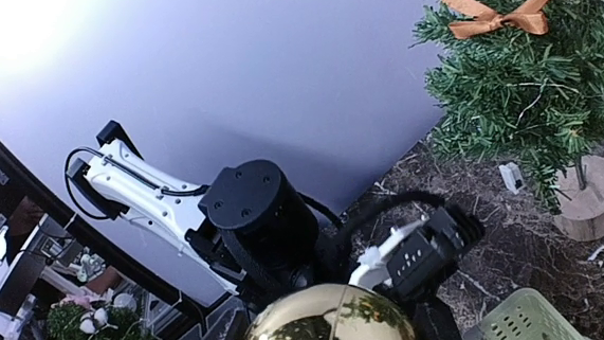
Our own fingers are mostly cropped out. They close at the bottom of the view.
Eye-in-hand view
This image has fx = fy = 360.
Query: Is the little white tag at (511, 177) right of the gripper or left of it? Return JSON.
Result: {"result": "right"}
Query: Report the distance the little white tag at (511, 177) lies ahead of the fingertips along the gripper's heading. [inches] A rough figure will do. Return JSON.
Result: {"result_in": 8}
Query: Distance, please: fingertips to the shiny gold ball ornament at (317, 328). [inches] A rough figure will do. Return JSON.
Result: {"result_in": 1}
